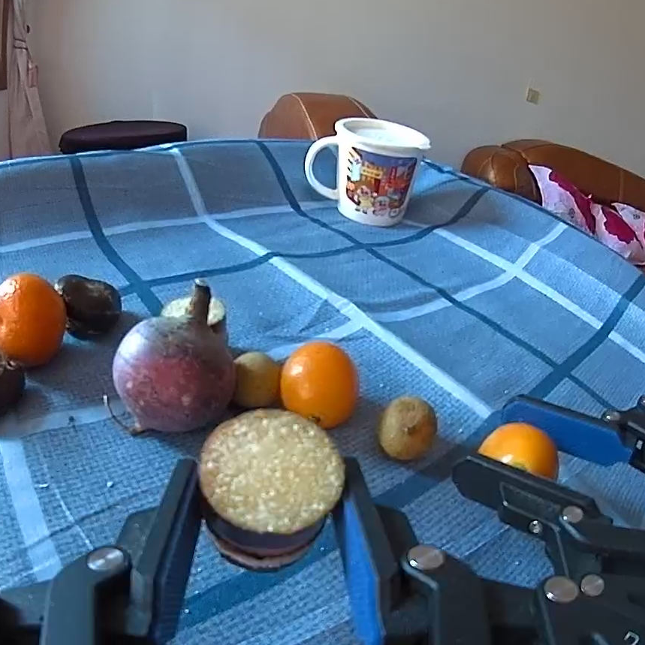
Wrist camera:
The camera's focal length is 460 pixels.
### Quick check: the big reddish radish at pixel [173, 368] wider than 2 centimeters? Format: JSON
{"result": true}

